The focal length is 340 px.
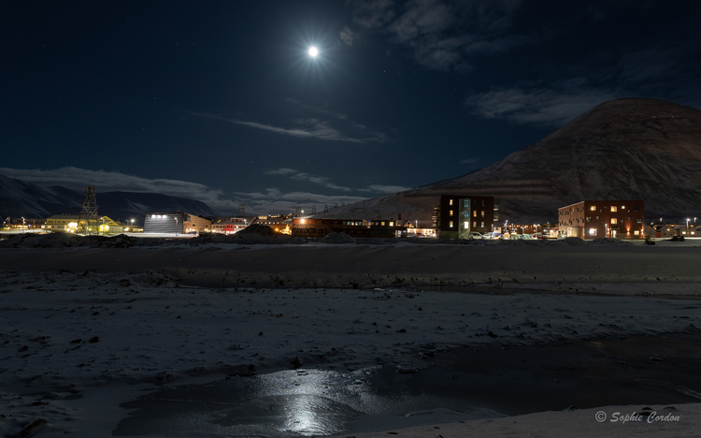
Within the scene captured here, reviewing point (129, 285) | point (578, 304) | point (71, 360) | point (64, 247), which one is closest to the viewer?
point (71, 360)

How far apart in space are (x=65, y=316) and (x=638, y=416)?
44.4 feet

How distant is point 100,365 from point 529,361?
345 inches

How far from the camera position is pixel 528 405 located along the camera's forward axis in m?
5.23

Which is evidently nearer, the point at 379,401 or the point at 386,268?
the point at 379,401

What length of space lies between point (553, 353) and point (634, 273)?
2232cm

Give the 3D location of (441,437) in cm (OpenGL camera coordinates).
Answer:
(105, -252, -388)

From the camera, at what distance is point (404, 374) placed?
6473 millimetres

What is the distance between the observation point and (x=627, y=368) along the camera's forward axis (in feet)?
22.7

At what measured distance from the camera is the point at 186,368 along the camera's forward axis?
6461 mm

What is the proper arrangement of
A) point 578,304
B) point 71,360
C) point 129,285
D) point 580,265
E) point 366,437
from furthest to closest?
point 580,265 → point 129,285 → point 578,304 → point 71,360 → point 366,437

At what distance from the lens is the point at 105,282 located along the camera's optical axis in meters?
18.0

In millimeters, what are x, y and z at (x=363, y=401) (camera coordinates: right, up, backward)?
(202, -2906, -5363)

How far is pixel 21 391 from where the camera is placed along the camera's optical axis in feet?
17.1

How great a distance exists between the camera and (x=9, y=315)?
986 centimetres

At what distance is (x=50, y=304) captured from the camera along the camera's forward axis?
38.7ft

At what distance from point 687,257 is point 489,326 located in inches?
1150

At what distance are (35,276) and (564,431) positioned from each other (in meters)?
26.2

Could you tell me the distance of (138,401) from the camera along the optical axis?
5.19m

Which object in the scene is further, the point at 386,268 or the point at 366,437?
the point at 386,268

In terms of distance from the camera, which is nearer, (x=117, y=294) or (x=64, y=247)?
(x=117, y=294)

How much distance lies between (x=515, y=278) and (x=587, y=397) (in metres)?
18.7

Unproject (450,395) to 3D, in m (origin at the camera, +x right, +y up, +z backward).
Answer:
(1.69, -2.96, -5.64)
